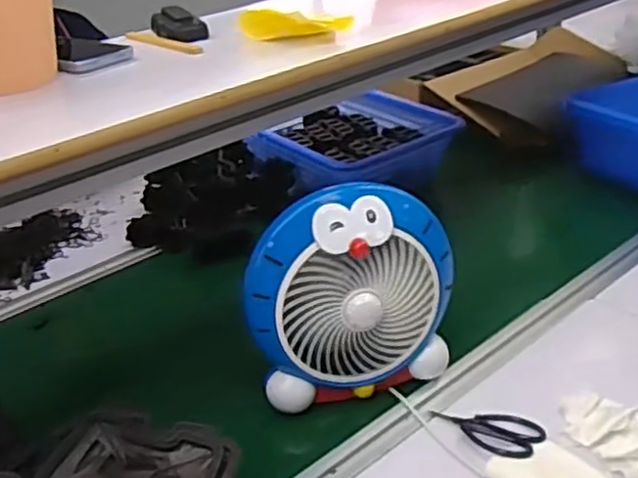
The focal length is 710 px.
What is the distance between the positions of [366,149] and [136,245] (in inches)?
16.80

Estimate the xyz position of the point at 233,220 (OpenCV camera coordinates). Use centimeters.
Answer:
(-15.0, -3.1, 118.9)

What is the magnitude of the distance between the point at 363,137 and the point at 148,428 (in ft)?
2.56

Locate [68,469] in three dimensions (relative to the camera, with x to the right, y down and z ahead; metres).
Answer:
(-0.221, 0.202, 0.595)

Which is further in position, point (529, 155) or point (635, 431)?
point (529, 155)

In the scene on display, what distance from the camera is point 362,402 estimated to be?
83.3 cm

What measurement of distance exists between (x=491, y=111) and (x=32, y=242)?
0.92 metres

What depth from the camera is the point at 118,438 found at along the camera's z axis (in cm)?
63.9

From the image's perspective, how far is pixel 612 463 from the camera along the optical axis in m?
0.72

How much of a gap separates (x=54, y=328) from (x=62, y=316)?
0.089 feet

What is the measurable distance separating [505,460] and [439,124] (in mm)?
733

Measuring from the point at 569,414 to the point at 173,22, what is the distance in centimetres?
61.8

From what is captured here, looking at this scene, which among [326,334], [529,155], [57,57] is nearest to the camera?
[57,57]

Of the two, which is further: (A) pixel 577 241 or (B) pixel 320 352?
(A) pixel 577 241

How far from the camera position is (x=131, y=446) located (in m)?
0.63

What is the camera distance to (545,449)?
0.73 meters

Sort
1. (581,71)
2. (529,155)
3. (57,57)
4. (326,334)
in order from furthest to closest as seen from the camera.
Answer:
(581,71)
(529,155)
(326,334)
(57,57)

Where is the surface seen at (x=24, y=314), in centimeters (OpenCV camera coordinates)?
(-42.9, 11.0, 98.1)

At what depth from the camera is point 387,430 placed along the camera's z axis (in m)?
0.78

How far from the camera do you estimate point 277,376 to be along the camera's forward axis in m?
0.78

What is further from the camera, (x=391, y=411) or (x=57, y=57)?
(x=391, y=411)

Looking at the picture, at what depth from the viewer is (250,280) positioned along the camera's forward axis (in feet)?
2.45

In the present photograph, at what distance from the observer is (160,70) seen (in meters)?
0.76
